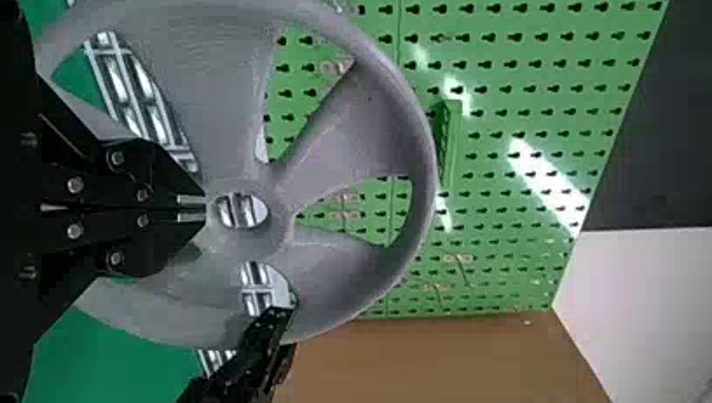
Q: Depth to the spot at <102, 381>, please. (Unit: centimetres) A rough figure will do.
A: 59
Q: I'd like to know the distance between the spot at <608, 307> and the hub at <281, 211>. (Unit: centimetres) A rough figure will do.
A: 139
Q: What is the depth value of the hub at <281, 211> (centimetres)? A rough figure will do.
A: 26
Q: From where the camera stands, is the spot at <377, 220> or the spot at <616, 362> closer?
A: spot at <377, 220>
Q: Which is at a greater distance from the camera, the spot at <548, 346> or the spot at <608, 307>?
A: spot at <608, 307>
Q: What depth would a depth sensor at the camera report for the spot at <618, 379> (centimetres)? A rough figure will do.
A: 149
